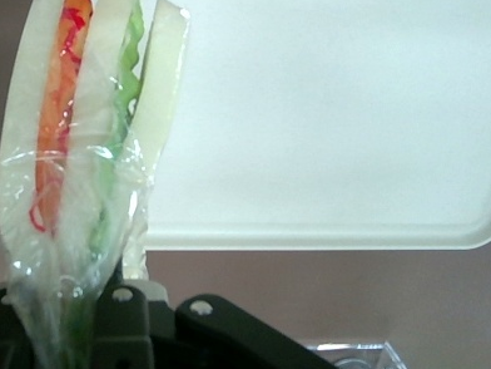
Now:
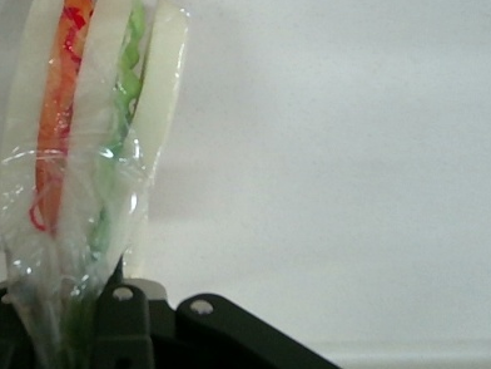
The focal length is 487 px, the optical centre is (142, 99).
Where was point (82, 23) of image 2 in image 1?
moved
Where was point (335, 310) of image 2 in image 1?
[306, 202]
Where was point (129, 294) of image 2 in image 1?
on the gripper
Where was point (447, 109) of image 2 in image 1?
[375, 71]
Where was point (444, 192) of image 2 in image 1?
[374, 124]
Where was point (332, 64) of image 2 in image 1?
[306, 42]
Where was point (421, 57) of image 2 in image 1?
[359, 38]
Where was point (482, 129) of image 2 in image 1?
[397, 84]
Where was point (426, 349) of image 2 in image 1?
[364, 231]
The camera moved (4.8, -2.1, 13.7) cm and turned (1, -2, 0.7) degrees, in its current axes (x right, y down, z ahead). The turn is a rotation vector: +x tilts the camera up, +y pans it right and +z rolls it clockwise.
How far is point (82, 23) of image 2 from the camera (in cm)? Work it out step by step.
Same point in image 1: it moved, so can't triangulate
Depth ~ 15.5 cm
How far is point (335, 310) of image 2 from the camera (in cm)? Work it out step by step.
Same point in image 1: (306, 202)
Lens distortion: small
Without the rotation = (306, 202) rotated by (-1, 2, -0.7) degrees = (327, 210)
Shift in y = 210 - 310 = -100 px
Pixels from centre = 210 - 99 = 111 px
Depth = (focal length * move down - pixels from centre * move ahead) / shift = (487 * (-2.1) - 111 * 13.7) / (-100) = (-1022.7 - 1520.7) / (-100) = -2543.4 / (-100) = 25.4 cm
